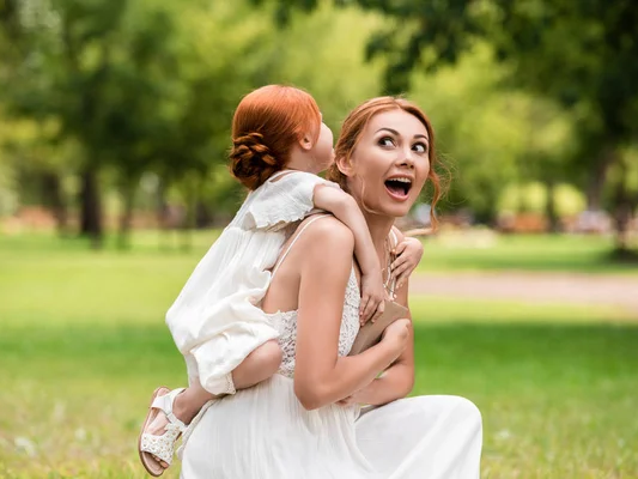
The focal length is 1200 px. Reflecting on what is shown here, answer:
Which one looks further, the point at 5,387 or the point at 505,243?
the point at 505,243

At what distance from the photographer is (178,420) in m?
4.00

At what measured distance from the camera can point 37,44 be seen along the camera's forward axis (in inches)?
1877

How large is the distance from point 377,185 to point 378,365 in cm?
60

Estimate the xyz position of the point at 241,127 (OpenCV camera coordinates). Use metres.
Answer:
(-0.25, -0.35, 3.79)

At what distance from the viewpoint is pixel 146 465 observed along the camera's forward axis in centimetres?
404

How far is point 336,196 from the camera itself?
3.66 meters

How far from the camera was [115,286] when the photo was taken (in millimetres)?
27960

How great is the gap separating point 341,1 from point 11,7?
58.7 feet

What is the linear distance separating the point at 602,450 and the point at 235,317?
482 cm

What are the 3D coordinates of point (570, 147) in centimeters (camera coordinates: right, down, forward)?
(947, -345, 4527)

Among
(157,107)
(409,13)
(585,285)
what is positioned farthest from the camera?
(157,107)

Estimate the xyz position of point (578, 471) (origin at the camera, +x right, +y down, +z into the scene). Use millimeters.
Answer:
(1501, 1339, 6947)

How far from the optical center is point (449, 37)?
51.5 ft

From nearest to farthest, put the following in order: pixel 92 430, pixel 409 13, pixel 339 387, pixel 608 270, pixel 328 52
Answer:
1. pixel 339 387
2. pixel 92 430
3. pixel 409 13
4. pixel 608 270
5. pixel 328 52

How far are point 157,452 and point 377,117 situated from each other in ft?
4.35

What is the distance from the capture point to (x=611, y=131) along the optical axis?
18790mm

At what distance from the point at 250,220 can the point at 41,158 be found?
2686 inches

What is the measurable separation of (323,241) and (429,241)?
216ft

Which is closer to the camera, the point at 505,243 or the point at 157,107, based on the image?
the point at 157,107

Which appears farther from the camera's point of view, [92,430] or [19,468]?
[92,430]

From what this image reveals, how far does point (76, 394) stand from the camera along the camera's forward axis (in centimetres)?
1136

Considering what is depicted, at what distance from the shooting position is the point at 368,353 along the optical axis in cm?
373
